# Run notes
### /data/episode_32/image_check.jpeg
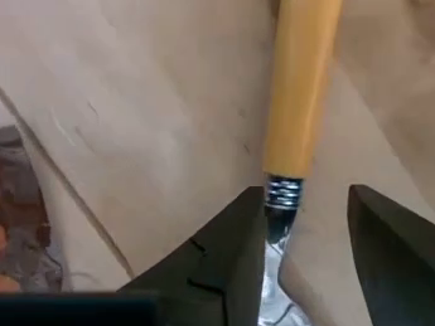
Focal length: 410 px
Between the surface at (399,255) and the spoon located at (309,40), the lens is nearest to the surface at (399,255).
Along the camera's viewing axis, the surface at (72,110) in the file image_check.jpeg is 126 mm out.
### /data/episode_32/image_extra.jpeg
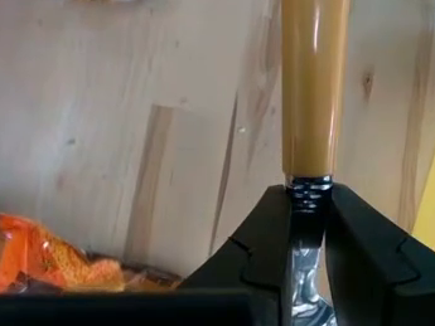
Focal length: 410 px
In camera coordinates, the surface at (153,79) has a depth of 220 mm.
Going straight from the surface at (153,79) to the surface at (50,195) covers 75 mm.
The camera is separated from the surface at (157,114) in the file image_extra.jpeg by 221 mm.
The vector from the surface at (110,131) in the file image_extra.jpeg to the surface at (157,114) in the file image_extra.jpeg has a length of 25 mm.
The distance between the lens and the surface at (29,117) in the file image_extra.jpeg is 207 mm.
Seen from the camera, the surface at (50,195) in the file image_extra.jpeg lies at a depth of 210 mm.
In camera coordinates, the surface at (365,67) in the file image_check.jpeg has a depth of 116 mm.
